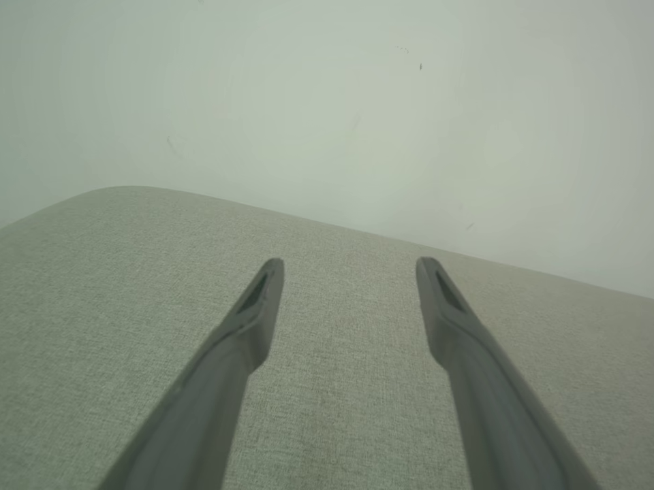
distance from camera to point 541,42: 19.6 in
point 83,120 or point 234,327 farther away: Point 83,120
point 310,396 or point 288,236 in front: Point 310,396
straight-line distance point 496,106 to point 310,396: 21.8 in
point 496,106 z-depth: 21.3 in
